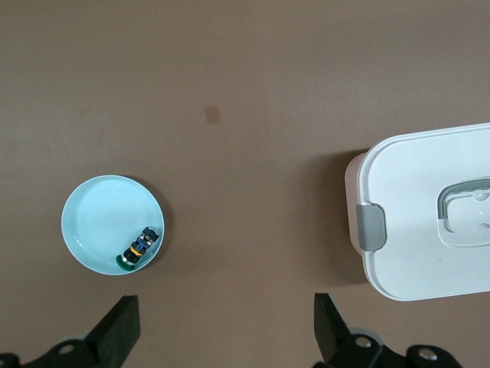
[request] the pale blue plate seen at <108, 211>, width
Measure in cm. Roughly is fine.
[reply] 19 cm
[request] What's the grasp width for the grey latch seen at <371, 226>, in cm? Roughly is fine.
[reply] 4 cm
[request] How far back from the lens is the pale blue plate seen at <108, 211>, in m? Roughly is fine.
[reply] 0.55 m
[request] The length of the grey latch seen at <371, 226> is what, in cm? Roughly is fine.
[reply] 6 cm
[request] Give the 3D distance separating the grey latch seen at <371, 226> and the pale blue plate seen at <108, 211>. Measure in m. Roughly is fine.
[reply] 0.45 m
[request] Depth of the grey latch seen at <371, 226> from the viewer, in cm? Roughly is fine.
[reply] 40 cm
